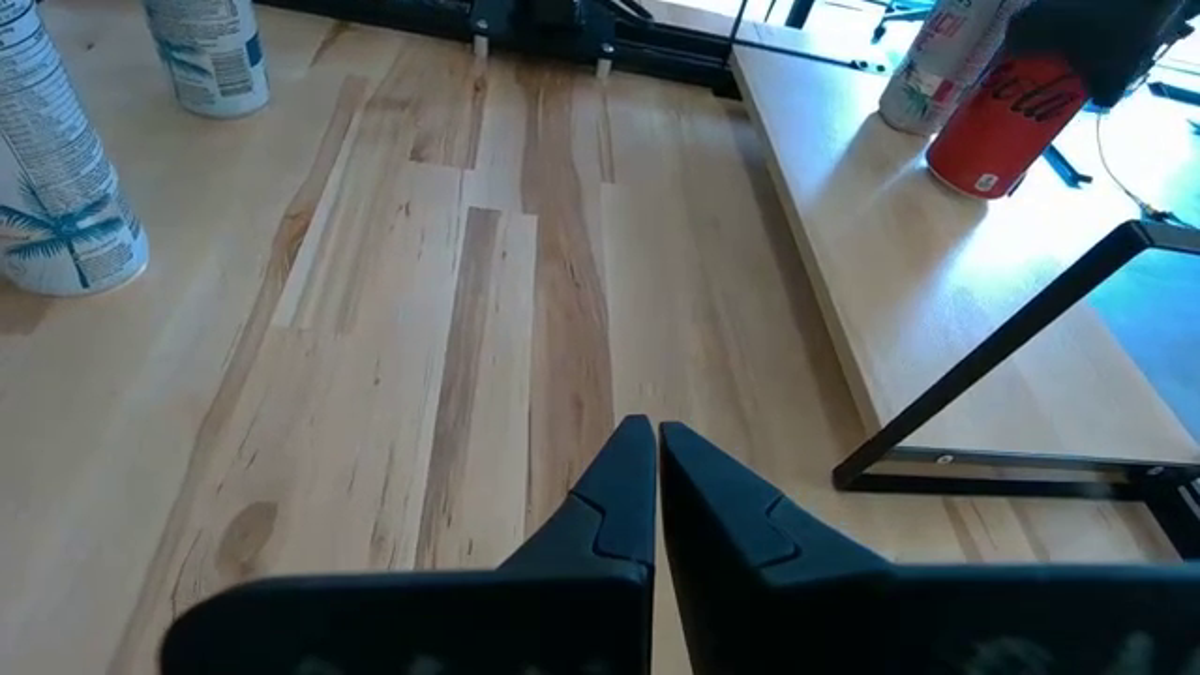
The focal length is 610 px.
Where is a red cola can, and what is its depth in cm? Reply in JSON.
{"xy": [1026, 100], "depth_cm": 38.5}
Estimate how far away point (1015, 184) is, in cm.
43.9
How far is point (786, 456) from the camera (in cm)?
32.2
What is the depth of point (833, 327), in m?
0.34
